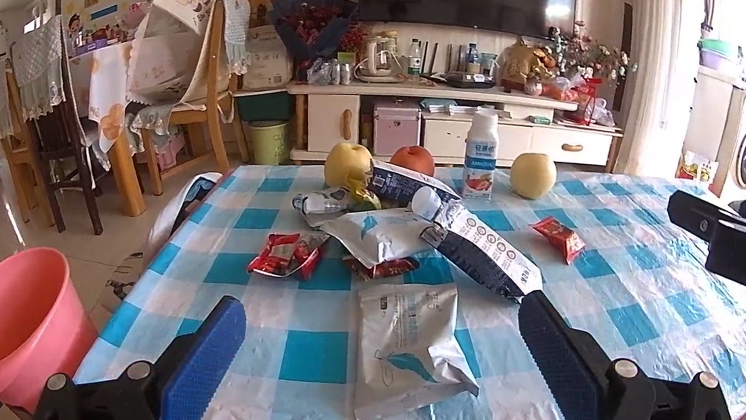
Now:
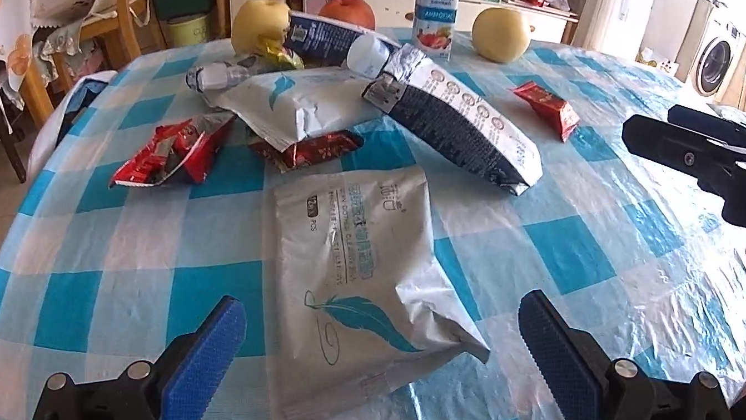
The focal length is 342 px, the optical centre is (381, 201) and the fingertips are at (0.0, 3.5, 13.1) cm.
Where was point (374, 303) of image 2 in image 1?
[415, 356]
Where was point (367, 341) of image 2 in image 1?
[408, 376]
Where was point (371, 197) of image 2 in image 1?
[421, 301]
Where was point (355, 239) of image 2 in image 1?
[408, 324]
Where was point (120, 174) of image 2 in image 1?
[255, 264]
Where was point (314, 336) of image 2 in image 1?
[379, 373]
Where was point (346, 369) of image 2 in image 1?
[394, 390]
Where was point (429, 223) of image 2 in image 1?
[454, 317]
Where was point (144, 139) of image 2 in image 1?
[259, 241]
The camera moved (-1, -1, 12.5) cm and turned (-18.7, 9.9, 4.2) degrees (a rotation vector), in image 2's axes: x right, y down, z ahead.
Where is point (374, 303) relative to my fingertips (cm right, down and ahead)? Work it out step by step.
Match in image 1: (415, 356)
Lens distortion: too large to triangulate
Estimated depth ≈ 14.2 cm
Right of the camera ≈ -0.3 cm
Down from the camera ≈ 4.4 cm
Offset = (right, down, depth) − fingertips = (-0.3, 4.4, 14.2) − (0.0, 3.5, 13.1) = (-0.3, 0.9, 1.1) cm
Would the fingertips close on that exact spot? maybe
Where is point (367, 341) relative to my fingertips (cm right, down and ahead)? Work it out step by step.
Match in image 1: (408, 376)
Lens distortion: too large to triangulate
Estimated depth ≈ 13.4 cm
Right of the camera ≈ -0.6 cm
Down from the camera ≈ 5.9 cm
Offset = (right, down, depth) − fingertips = (-0.6, 5.9, 13.4) − (0.0, 3.5, 13.1) = (-0.6, 2.4, 0.3) cm
Would the fingertips close on that exact spot? no
